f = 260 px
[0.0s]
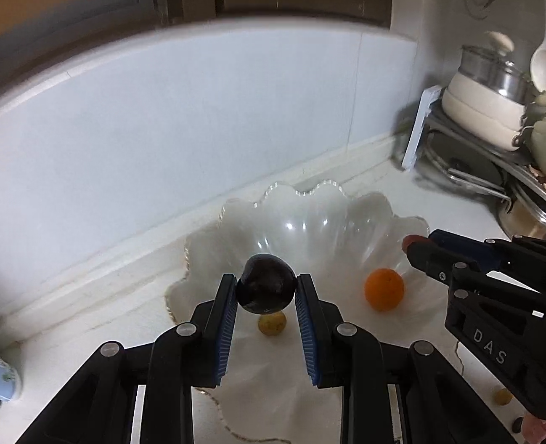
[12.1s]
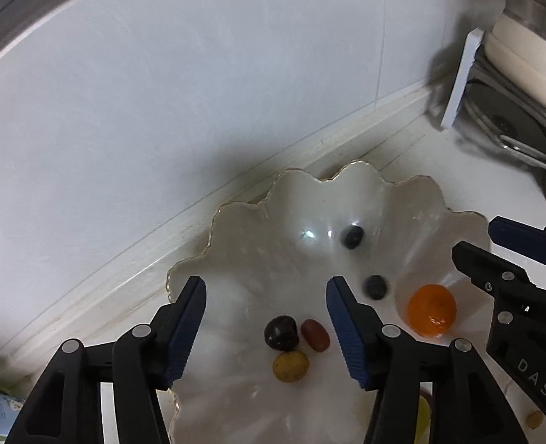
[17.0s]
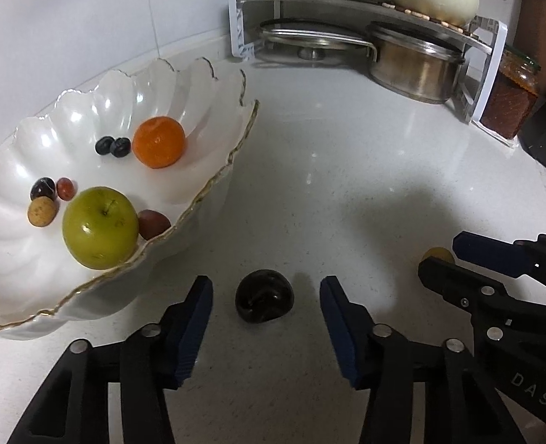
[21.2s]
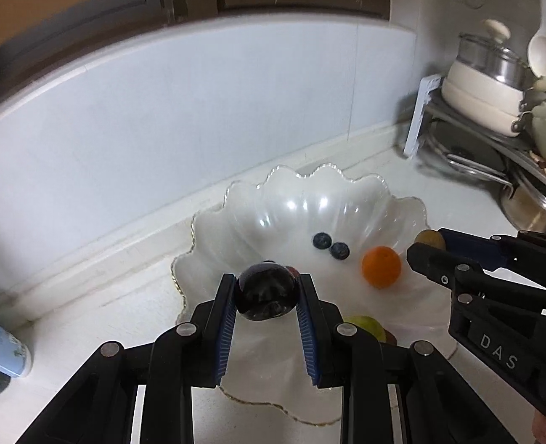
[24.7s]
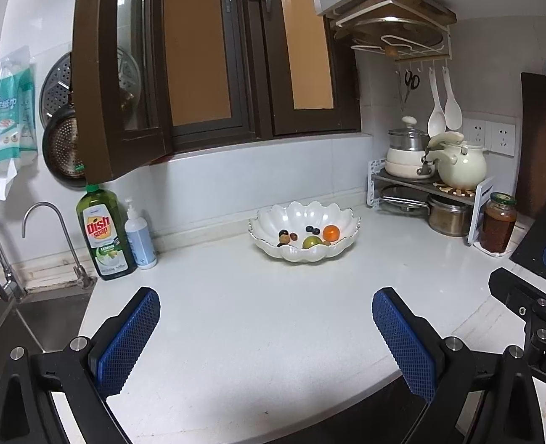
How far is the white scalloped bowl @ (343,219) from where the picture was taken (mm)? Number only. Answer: 689
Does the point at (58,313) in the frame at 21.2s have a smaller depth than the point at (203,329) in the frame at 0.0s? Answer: no
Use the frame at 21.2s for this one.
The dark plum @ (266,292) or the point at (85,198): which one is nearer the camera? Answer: dark plum @ (266,292)
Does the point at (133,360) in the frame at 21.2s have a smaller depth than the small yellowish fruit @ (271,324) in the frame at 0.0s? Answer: yes
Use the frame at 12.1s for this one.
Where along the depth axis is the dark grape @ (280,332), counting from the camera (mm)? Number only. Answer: 183
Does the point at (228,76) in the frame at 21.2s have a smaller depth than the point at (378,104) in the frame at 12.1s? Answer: yes
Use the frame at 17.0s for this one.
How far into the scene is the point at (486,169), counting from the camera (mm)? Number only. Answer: 219
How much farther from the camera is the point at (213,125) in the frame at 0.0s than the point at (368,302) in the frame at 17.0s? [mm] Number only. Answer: 101
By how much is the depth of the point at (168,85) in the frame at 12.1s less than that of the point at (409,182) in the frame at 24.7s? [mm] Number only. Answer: 556
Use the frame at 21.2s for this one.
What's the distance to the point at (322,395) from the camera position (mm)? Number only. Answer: 168
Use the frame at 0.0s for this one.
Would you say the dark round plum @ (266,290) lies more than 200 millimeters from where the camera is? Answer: no
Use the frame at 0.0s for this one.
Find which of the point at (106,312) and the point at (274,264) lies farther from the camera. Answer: point at (106,312)
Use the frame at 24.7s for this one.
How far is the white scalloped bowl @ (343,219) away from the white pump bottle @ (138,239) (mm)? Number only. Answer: 531
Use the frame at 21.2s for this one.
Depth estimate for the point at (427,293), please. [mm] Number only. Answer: 230
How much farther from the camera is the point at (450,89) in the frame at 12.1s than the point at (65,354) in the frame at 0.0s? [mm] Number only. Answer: 154
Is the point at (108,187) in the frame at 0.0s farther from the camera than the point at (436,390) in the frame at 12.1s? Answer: yes
